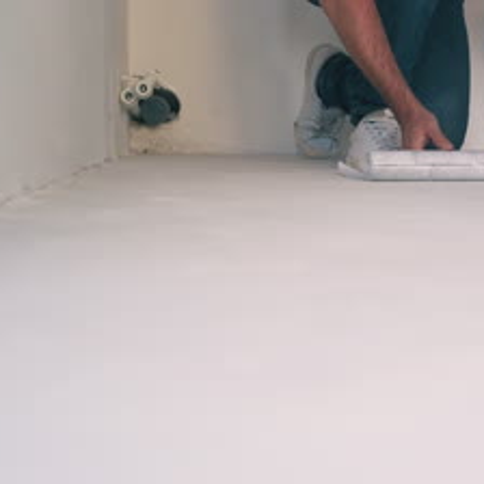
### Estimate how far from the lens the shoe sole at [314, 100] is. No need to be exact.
Looks like 4.4 m.

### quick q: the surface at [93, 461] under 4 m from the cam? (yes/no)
Yes.

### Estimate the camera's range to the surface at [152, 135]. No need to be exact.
It's 4.6 m away.

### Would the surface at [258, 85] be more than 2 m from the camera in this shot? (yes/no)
Yes.

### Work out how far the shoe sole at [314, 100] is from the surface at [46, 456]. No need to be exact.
Somewhere around 2.4 m.

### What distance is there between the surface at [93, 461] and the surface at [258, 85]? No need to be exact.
Around 2.6 m, point to point.

